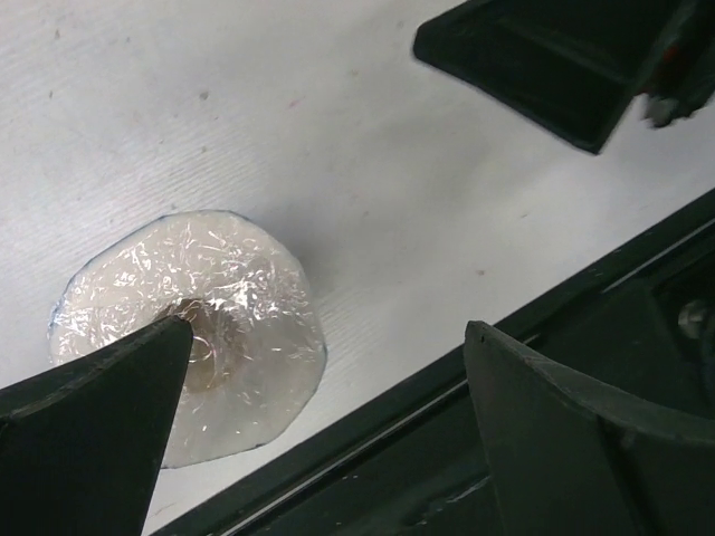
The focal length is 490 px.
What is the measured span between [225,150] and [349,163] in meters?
0.078

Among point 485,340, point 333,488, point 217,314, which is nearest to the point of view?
point 485,340

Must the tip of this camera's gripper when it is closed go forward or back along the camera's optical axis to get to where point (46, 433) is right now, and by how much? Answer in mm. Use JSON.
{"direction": "back", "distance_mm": 73}

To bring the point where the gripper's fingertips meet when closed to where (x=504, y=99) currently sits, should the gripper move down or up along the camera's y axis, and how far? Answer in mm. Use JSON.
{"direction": "up", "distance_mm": 79}

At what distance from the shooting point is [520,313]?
347 millimetres

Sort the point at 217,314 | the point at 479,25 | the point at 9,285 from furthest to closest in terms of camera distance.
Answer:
the point at 9,285
the point at 217,314
the point at 479,25

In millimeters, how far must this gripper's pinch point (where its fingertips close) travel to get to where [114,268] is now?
92

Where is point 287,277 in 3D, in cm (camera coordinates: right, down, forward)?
(-2.9, 0.4, 20.0)

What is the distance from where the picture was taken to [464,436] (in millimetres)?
340

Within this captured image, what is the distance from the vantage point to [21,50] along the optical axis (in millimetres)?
266

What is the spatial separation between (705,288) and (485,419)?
333mm

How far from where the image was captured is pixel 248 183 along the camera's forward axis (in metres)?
0.299

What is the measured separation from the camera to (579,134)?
16.3 centimetres

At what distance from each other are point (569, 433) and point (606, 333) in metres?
0.315

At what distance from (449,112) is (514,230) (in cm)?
9.3

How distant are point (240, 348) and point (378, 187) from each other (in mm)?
160

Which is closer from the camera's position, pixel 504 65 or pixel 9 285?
pixel 504 65

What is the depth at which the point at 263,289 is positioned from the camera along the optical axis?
0.197 metres

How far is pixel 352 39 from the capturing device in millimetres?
305

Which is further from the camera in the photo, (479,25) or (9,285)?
(9,285)

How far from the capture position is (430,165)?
32.3cm

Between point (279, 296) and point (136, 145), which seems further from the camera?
point (136, 145)

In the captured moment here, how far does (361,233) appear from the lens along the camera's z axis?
12.49 inches

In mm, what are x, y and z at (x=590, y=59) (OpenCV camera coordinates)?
(74, -66, 156)

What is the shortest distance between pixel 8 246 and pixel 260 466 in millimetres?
206

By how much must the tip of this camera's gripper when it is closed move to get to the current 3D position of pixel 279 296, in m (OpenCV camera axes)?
(-0.022, -0.007, 0.050)

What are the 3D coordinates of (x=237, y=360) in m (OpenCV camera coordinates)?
(-0.049, 0.038, 0.196)
